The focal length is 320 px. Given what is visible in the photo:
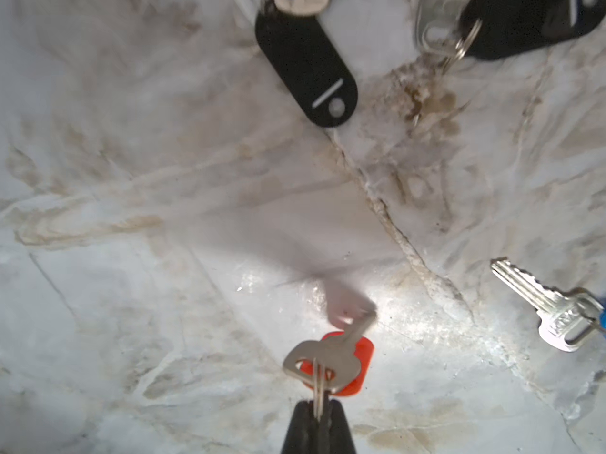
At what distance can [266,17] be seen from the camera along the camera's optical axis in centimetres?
12.0

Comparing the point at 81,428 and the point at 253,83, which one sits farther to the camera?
the point at 81,428

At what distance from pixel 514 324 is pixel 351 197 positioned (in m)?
0.088

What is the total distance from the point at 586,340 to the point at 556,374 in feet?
0.063

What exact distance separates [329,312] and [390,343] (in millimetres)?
31

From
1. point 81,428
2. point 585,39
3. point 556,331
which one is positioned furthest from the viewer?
point 81,428

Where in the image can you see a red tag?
[365, 356]

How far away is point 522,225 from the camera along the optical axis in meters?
0.124

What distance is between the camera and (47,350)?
0.577ft

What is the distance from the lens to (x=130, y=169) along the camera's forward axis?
0.145 meters

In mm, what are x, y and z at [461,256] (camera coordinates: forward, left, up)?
(131, -67, -12)

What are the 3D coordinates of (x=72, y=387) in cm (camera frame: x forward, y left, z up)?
(17.9, 12.4, -8.1)

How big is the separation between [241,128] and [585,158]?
0.132 m

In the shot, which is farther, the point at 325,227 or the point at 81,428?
the point at 81,428

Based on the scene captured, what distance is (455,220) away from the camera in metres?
0.128

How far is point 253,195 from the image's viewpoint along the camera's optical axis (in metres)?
0.139

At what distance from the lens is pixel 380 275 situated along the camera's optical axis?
0.453ft

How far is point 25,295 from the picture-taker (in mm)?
170
